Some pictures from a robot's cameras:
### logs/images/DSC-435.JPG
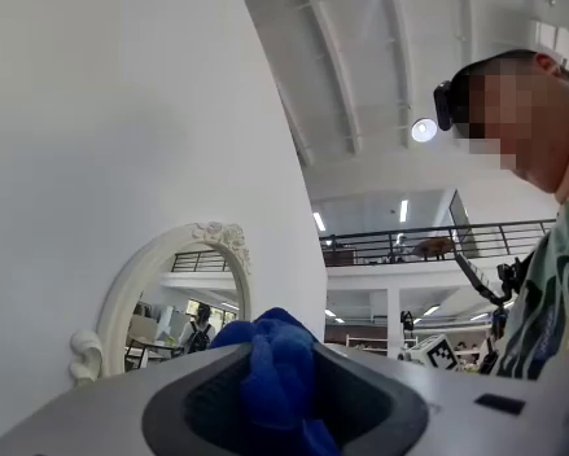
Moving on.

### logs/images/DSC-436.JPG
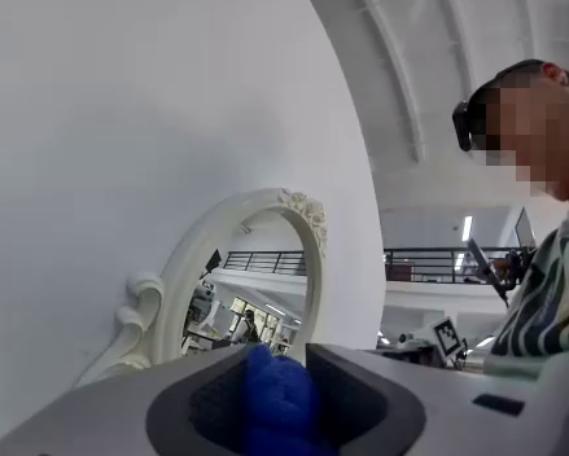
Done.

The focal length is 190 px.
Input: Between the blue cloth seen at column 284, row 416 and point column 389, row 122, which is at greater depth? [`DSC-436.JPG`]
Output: point column 389, row 122
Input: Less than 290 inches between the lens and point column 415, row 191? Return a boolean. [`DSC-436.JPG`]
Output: true
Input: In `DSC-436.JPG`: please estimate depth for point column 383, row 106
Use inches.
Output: roughly 182.1 inches
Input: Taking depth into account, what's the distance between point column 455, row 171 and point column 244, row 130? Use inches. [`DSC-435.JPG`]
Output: roughly 274.0 inches
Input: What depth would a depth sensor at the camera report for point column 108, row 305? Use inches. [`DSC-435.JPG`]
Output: roughly 11.3 inches
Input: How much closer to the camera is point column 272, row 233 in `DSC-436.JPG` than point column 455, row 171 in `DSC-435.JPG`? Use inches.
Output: 172.0 inches
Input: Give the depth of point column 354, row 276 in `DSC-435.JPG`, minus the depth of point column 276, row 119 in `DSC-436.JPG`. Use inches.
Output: 135.2 inches
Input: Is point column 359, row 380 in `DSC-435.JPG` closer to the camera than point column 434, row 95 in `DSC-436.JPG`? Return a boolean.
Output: true
